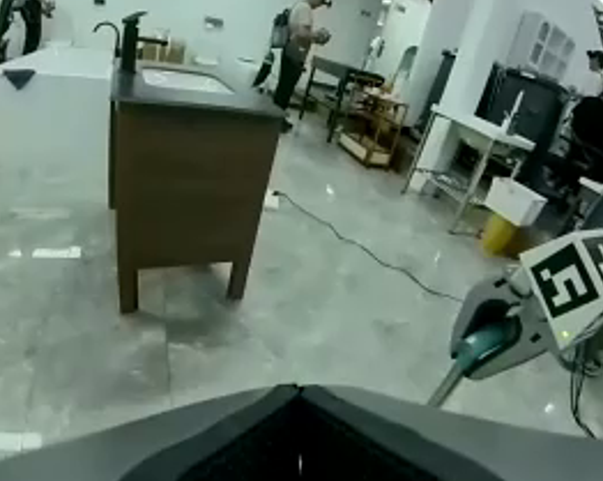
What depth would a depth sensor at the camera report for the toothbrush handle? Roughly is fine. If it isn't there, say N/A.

N/A

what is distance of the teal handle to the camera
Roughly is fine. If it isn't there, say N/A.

0.4 m

